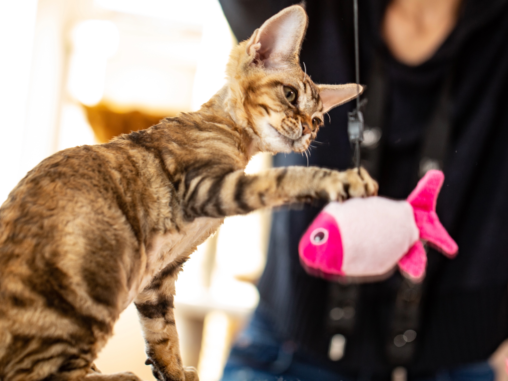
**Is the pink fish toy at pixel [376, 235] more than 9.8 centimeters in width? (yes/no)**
no

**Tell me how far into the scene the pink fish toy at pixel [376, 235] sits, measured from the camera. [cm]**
37.2 centimeters

